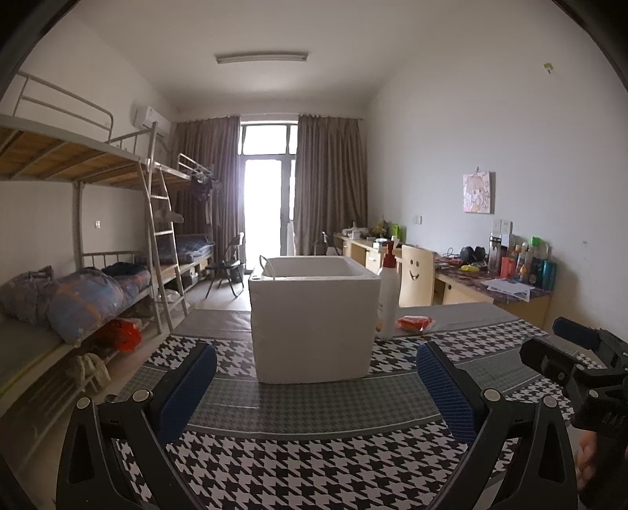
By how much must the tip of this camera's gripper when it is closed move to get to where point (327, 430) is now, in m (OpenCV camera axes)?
(0.013, 0.148, 0.108)

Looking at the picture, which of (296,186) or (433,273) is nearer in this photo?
(433,273)

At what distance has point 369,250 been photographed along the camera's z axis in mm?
2111

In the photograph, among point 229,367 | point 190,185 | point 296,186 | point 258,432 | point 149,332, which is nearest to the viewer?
point 258,432

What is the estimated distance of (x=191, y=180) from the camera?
245.6 cm

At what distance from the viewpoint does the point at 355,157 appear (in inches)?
142.47

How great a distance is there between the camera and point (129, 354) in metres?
1.341

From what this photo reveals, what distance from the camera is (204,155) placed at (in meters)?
3.283

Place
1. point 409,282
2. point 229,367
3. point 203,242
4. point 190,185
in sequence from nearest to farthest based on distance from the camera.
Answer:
point 229,367 → point 409,282 → point 190,185 → point 203,242

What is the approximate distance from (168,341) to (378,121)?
3.730 meters

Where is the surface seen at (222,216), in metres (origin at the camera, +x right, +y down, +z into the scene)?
(-1.455, -0.883, 3.504)

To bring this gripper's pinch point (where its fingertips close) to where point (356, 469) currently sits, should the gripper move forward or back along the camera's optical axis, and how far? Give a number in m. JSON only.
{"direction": "forward", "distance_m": 0.051}

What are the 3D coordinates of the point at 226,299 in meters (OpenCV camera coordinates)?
(-1.062, 0.313, 2.715)

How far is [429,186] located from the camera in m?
1.994

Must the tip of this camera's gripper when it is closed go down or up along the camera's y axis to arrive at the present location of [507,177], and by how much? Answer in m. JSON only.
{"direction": "up", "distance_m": 0.627}

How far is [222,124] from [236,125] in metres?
0.247

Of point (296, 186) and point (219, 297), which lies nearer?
point (219, 297)

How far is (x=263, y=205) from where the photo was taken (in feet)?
12.442

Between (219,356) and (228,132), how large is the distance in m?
3.978

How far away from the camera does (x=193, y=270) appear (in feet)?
9.699

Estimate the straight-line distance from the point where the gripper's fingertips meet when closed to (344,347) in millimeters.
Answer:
204

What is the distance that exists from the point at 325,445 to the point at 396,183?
9.640ft

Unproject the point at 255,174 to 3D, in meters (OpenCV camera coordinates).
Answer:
(-0.995, -1.630, 3.661)

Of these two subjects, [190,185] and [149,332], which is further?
[190,185]

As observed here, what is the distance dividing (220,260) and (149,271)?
1.961 metres

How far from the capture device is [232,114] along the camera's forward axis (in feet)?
10.507

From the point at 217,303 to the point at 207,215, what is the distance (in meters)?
1.337
